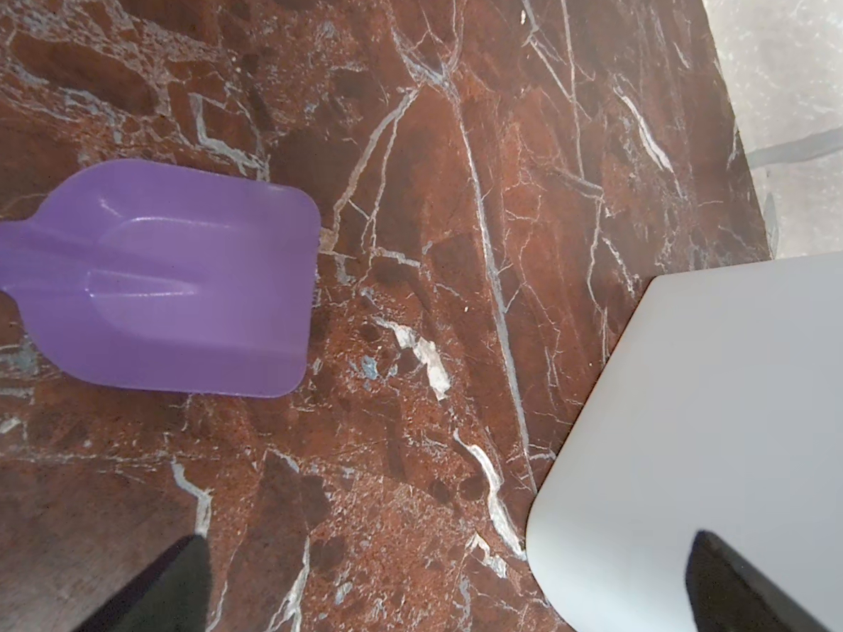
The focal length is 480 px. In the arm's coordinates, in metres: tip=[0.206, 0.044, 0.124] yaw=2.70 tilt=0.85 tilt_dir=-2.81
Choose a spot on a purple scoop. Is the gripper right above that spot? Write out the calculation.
Purple scoop: pixel (166, 277)
Going straight down, the gripper lands at: (247, 452)
Gap right in the image ≈ -0.031 m
Gap up in the image ≈ 0.061 m
Image right, in the arm's axes = (cos(yaw), sin(yaw)) = (cos(2.70), sin(2.70)) = (-0.904, 0.427)
Image up, in the arm's axes = (-sin(yaw), cos(yaw)) = (-0.427, -0.904)
Move = gap right × image right + gap up × image up = -0.031 × (-0.904, 0.427) + 0.061 × (-0.427, -0.904) = (0.002, -0.068) m
Goal = tip + move = (0.206, 0.044) + (0.002, -0.068) = (0.208, -0.024) m
Length of the move = √(0.002² + (-0.068)²) = 0.068 m
Lined up (within 0.02 m)? 0.068 ≥ 0.02, so no
